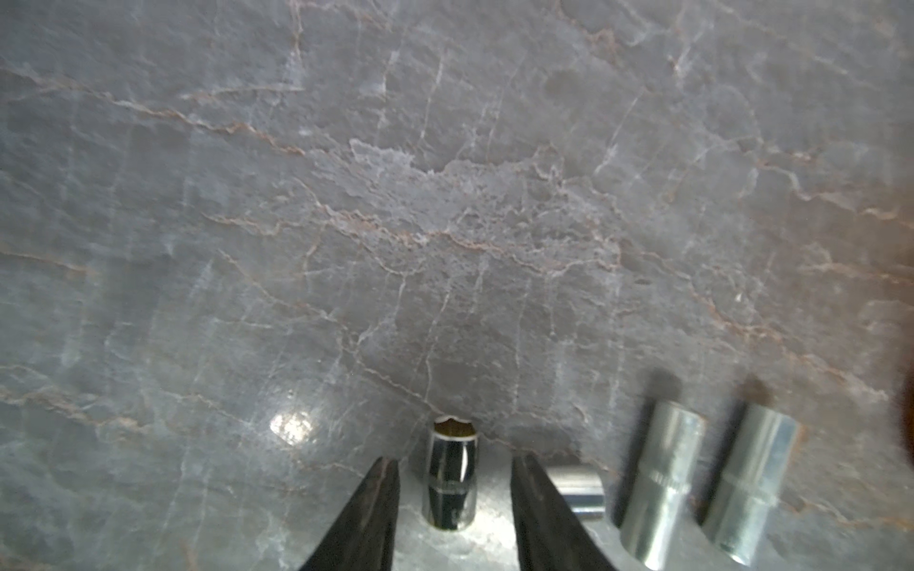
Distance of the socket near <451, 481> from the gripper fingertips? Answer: 0.3 cm.
